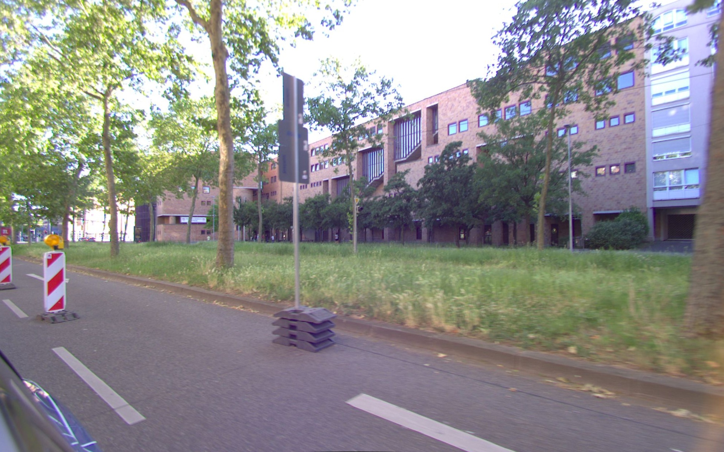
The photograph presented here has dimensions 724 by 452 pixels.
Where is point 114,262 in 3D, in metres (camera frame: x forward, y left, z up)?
(16.13, 10.38, -1.57)

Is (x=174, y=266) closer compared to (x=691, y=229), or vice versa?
(x=174, y=266)

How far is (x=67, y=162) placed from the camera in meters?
25.9

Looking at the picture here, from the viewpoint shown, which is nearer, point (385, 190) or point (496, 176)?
point (496, 176)

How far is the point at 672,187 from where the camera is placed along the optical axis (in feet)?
104

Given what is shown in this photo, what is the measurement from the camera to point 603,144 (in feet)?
117

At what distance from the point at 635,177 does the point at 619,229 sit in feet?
20.4

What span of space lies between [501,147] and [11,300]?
2879 centimetres

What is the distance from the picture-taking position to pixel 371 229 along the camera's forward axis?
183 ft

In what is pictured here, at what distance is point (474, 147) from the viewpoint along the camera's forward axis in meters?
47.4

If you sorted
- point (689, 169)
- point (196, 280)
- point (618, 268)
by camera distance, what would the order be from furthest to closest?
point (689, 169), point (618, 268), point (196, 280)

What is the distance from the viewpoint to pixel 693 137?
3057 centimetres

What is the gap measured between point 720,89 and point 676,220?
4314 centimetres

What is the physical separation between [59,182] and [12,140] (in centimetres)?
318

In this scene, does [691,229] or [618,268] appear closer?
[618,268]

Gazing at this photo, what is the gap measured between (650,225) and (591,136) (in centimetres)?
961

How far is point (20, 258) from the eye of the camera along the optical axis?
85.8 feet

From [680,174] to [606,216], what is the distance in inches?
319

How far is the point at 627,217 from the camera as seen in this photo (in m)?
32.2

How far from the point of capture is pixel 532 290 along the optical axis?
21.7 feet

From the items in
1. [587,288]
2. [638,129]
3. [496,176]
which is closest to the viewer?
[587,288]

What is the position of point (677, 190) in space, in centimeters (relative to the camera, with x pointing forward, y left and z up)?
(3146, -2684, 278)

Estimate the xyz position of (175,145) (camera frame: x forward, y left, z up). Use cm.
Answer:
(4061, 1948, 833)
